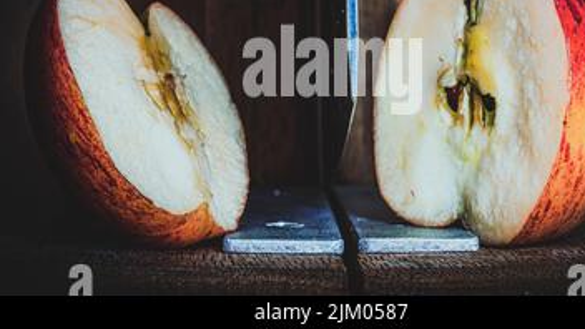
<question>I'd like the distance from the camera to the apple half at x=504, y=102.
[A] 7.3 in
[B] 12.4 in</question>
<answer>B</answer>
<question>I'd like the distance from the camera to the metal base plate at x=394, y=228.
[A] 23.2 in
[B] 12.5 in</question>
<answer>B</answer>
